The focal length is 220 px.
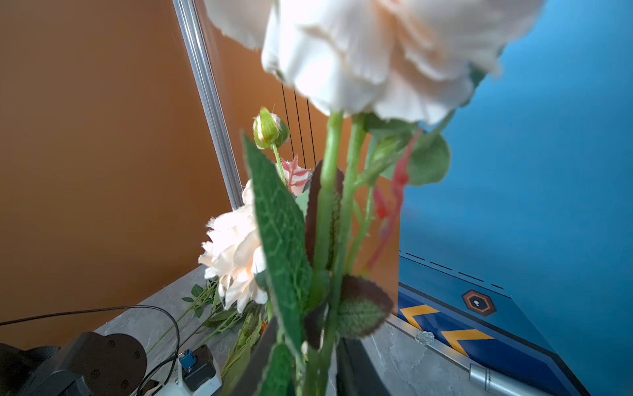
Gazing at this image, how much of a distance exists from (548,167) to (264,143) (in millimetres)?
334

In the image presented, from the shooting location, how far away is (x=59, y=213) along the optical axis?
1.740 ft

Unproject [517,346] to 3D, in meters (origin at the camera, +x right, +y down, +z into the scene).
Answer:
(0.341, 0.235, 0.364)

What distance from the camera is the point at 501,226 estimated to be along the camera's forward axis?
320 mm

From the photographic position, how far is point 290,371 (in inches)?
2.61

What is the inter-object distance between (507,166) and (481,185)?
38mm

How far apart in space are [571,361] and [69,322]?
1038 mm

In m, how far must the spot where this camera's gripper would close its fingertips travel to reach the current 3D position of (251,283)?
0.059

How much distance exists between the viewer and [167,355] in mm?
485

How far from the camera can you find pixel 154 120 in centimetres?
63.3

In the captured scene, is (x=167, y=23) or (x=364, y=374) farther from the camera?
(x=167, y=23)

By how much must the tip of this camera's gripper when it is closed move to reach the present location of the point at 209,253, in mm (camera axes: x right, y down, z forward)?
(-65, -15, 47)

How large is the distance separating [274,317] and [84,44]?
0.756 m

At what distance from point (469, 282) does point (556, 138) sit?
240mm

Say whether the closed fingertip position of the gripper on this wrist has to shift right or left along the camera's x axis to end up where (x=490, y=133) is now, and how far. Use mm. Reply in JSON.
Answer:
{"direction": "right", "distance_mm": 236}

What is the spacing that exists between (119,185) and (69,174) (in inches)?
3.83

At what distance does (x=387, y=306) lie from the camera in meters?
0.068

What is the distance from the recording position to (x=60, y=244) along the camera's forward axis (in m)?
0.540

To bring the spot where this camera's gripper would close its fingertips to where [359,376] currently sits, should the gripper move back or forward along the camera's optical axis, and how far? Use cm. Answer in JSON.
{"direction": "back", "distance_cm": 3.4}

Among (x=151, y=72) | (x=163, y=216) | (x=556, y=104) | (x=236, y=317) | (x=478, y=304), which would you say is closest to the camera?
(x=556, y=104)

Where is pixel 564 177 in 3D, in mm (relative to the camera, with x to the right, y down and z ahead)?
(298, -17, 258)

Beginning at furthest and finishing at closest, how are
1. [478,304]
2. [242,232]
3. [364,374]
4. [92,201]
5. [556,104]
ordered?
[92,201]
[478,304]
[556,104]
[242,232]
[364,374]

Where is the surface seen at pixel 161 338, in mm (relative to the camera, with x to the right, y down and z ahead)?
(-350, 319, 524)

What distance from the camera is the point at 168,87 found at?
25.34 inches

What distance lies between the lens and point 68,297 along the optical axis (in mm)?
565

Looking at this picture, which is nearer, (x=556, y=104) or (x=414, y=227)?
(x=556, y=104)

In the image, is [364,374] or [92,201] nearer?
[364,374]
